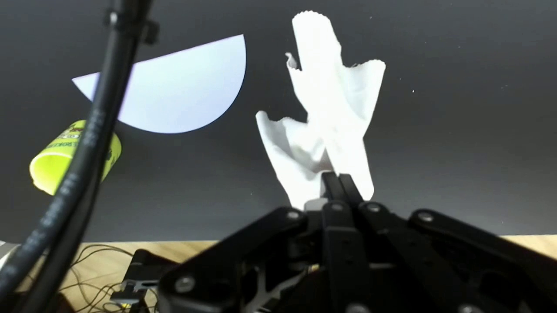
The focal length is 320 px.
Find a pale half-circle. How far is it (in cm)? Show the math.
Location: (184, 85)
Opposite edges: (174, 52), (195, 129)
Size in pixels = sqrt((195 - 174)**2 + (129 - 52)**2) = 80 px
Physical size ~ 12.1 cm
Distance from the camera = focal length * physical size / size in pixels = 320 * 12.1 / 80 = 48.4 cm
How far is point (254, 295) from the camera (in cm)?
10.3
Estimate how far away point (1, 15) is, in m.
0.41
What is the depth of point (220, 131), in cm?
51.9
